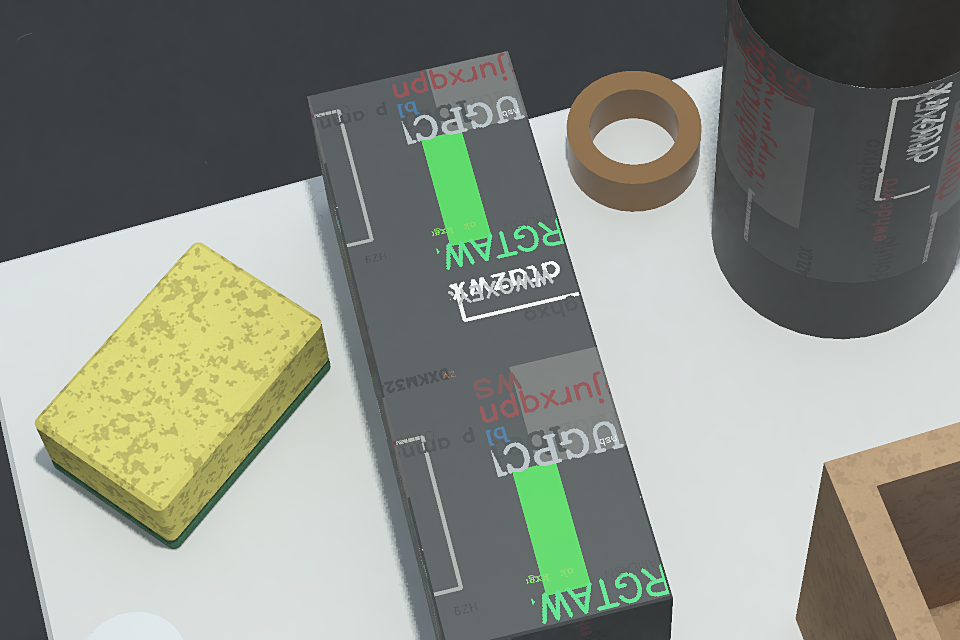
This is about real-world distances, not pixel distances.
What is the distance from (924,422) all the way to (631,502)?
0.14m

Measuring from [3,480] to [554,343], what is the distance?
2.845 ft

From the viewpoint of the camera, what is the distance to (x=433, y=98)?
0.81m

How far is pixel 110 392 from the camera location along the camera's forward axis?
807mm

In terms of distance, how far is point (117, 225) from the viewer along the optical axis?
1652 millimetres

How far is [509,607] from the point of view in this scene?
725 millimetres

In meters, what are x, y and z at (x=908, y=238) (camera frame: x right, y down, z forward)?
(0.139, -0.027, 0.788)

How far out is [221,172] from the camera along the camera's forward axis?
166.9cm

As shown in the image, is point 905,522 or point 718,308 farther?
point 718,308

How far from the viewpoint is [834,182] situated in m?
0.76

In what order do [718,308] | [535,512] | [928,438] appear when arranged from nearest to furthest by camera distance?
[928,438]
[535,512]
[718,308]

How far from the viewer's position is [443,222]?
0.79 m

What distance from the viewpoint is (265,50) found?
1716 mm

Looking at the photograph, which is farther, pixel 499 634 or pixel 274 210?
pixel 274 210

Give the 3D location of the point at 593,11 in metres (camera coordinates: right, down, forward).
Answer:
(0.081, -0.219, 1.719)

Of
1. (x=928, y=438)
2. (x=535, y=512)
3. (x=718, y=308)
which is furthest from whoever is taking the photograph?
(x=718, y=308)

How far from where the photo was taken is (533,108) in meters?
1.68

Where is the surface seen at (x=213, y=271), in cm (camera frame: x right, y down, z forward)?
(-9.1, -1.7, 82.8)

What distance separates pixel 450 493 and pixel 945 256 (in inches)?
7.83

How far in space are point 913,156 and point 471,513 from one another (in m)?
0.17

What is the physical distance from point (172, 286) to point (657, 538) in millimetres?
185

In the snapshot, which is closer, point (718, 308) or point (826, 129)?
point (826, 129)

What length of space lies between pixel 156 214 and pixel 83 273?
2.594ft
